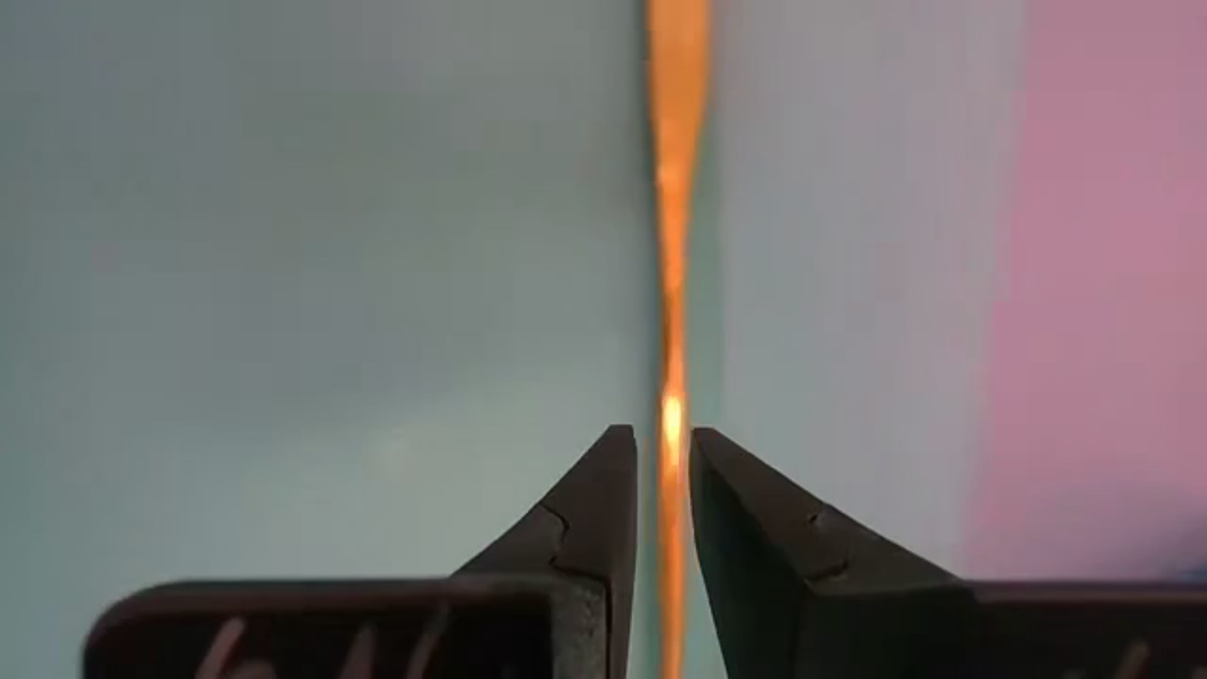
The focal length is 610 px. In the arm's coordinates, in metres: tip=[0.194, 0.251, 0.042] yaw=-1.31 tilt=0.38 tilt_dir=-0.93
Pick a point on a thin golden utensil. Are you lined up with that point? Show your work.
Thin golden utensil: at (664, 283)
Going straight down, the gripper lands at: (591, 390)
Error right in the picture ≈ 0.018 m
Error up in the picture ≈ 0.025 m
Picture right, in the arm's axes = (cos(yaw), sin(yaw)) = (cos(-1.31), sin(-1.31)) = (0.258, -0.966)
Picture up, in the arm's axes = (-sin(yaw), cos(yaw)) = (0.966, 0.258)
Move = error right * picture right + error up * picture up = 0.018 * (0.258, -0.966) + 0.025 * (0.966, 0.258) = (0.029, -0.011) m
New position = tip + move = (0.194, 0.251) + (0.029, -0.011) = (0.223, 0.240) m
Length of the move = sqrt(0.029^2 + (-0.011)^2) = 0.031 m
Lined up (within 0.02 m)? 0.031 >= 0.02, so no
